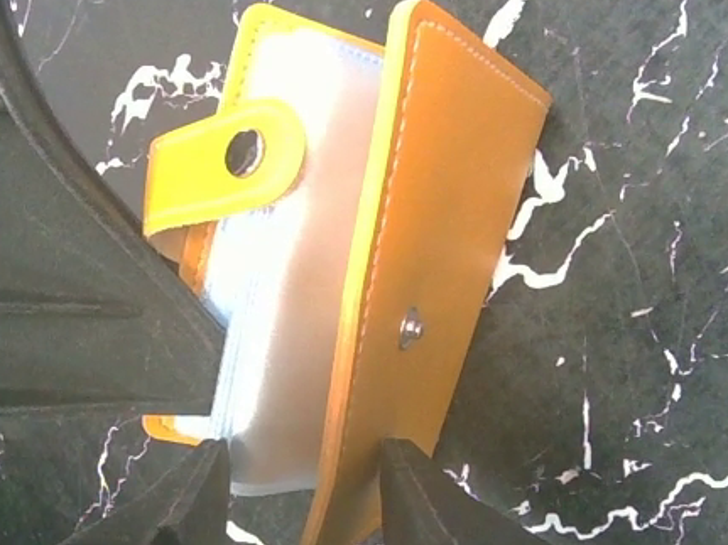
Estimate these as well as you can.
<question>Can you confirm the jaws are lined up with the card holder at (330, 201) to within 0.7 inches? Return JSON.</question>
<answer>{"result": false}</answer>
